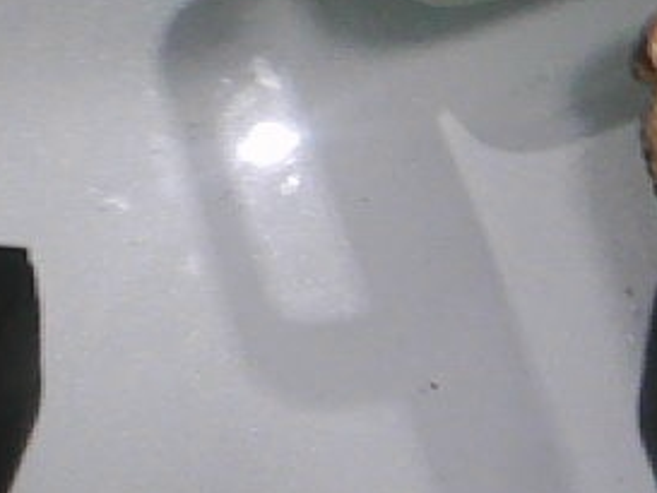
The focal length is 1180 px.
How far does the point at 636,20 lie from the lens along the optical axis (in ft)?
1.250

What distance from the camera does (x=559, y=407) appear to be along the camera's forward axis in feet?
1.120

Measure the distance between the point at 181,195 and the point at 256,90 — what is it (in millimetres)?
45

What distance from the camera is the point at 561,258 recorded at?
35.7 cm

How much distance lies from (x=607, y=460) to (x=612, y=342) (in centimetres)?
3.3

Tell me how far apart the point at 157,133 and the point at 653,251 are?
0.168m

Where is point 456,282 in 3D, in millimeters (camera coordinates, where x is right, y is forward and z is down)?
(39, 361, 11)

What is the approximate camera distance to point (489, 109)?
381 millimetres

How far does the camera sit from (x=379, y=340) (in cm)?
35.9

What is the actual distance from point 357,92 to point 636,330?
0.119 m

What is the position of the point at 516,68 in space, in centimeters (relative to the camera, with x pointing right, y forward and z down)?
(6.2, 38.4, -5.8)

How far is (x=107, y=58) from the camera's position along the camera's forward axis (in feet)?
1.378

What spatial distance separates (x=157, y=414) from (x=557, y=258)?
0.128 metres

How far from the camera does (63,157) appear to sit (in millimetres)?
407

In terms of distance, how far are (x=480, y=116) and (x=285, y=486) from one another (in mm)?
129

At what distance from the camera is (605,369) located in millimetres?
343

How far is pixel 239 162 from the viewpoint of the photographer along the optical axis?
39.2 cm

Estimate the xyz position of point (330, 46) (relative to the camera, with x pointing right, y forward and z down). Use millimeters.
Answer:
(1, 402, -69)
